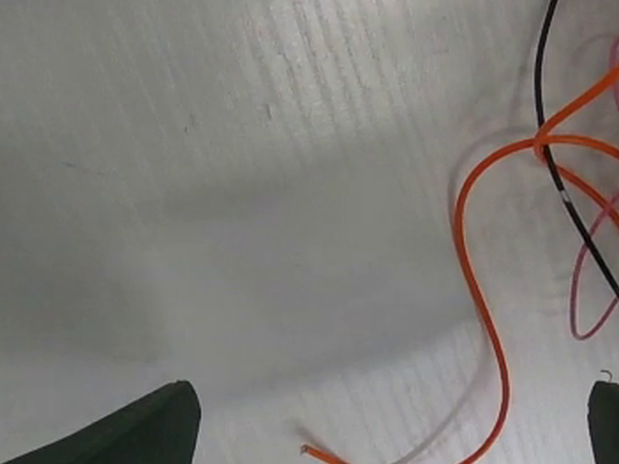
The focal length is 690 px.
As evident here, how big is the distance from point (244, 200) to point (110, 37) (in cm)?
4.0

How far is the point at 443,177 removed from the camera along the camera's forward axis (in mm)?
160

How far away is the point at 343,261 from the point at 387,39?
50mm

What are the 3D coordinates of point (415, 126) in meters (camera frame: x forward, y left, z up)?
(0.156, -0.023, 0.023)

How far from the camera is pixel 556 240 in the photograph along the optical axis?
16.9 centimetres

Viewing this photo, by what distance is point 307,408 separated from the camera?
0.17 metres

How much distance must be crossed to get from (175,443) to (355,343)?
51 mm

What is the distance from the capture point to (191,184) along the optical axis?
15.2 cm

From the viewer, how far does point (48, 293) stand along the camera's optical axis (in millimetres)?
153

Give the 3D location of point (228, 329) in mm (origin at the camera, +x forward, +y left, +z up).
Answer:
(161, 20, -23)

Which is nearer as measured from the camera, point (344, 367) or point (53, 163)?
point (53, 163)

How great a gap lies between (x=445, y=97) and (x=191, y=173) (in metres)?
0.06

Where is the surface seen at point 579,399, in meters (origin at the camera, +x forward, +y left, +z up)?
(0.182, -0.074, -0.046)

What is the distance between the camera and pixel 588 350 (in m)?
0.18

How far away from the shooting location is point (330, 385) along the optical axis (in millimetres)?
169

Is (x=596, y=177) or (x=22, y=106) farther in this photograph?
(x=596, y=177)

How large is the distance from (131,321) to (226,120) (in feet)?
0.16

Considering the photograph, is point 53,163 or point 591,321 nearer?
point 53,163

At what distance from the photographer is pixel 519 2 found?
6.03 inches

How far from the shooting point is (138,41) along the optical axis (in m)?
0.14

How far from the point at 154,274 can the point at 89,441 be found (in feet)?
0.17
